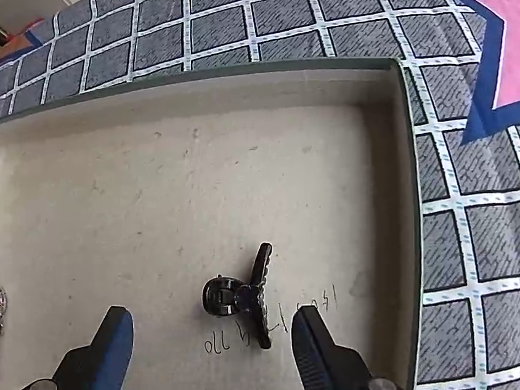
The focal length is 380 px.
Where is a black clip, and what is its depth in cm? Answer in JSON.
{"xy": [225, 296], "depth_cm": 15.3}
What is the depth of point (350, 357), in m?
0.089
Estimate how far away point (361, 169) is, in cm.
16.3
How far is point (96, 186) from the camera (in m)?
0.218
